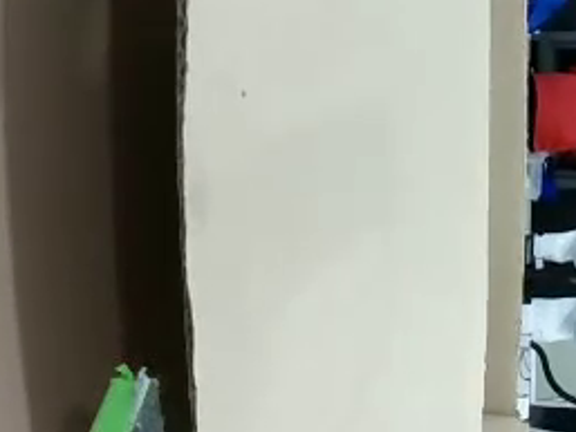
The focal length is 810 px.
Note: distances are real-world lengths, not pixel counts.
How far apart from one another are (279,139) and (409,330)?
0.076 meters

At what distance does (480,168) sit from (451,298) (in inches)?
1.63

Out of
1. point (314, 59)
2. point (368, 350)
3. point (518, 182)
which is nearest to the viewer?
point (314, 59)

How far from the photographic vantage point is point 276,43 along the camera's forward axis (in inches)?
7.15

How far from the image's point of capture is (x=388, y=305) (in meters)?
0.221

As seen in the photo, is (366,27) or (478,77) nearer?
(366,27)

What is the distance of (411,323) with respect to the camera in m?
0.229

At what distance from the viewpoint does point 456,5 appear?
9.13 inches

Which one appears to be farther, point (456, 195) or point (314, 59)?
point (456, 195)

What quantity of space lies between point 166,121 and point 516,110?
0.307 metres

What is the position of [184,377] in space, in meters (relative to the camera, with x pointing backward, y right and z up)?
(-0.274, -0.036, -0.055)

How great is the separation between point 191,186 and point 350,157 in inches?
2.02

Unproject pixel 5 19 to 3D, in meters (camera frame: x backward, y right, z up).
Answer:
(-0.179, -0.067, 0.045)

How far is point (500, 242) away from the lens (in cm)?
51.7

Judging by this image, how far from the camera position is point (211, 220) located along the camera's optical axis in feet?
0.567

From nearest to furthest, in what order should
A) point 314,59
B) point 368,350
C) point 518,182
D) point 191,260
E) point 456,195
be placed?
point 191,260 → point 314,59 → point 368,350 → point 456,195 → point 518,182

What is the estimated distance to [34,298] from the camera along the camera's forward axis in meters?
0.196

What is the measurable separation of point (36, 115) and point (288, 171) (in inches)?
2.52

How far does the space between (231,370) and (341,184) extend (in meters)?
0.054

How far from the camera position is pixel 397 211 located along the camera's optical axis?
219mm

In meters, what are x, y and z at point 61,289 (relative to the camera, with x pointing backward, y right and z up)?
(-0.206, -0.059, -0.020)

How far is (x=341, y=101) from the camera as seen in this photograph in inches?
7.84
